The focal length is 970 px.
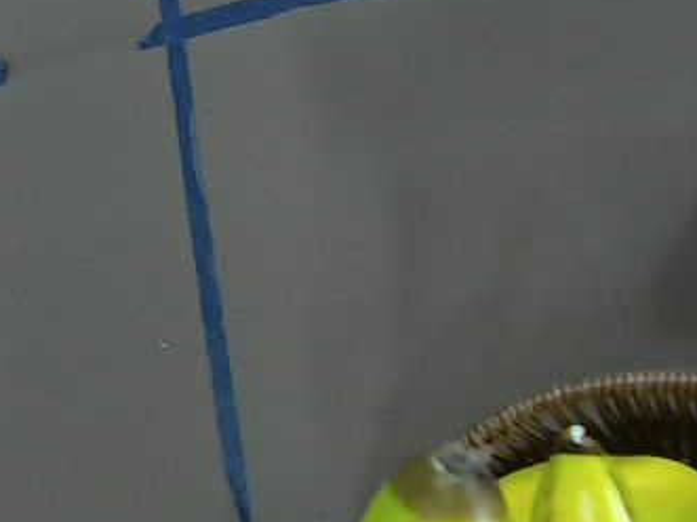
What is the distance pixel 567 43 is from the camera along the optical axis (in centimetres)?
36.2

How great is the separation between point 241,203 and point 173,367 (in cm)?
7.8

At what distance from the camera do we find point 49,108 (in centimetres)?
43.9

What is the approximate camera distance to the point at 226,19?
0.408 metres

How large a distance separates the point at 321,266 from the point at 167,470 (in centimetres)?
11.6

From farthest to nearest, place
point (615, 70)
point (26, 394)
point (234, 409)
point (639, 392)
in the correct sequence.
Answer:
1. point (26, 394)
2. point (234, 409)
3. point (615, 70)
4. point (639, 392)

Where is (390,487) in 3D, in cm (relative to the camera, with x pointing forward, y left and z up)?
(13.9, -0.6, -3.2)

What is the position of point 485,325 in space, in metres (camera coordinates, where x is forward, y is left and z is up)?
(0.377, -0.053, -0.025)

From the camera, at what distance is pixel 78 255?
0.437 m

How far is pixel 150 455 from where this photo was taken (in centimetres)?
43.0

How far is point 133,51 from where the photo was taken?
0.423 meters

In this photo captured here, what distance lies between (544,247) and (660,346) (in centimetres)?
5.5

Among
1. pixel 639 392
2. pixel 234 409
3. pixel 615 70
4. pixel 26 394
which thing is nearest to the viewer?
pixel 639 392

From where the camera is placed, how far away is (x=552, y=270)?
14.46 inches

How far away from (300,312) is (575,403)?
0.126 m

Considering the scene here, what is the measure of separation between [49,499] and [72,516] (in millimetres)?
14

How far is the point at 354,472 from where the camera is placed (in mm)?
398

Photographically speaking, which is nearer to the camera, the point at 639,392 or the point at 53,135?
the point at 639,392

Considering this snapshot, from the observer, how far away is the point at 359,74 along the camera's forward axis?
38.9 centimetres

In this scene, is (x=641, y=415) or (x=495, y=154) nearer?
(x=641, y=415)

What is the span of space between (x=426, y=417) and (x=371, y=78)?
136 mm

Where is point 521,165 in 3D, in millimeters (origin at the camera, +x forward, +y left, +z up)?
(369, -65, 36)

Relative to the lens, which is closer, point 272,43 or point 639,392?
point 639,392
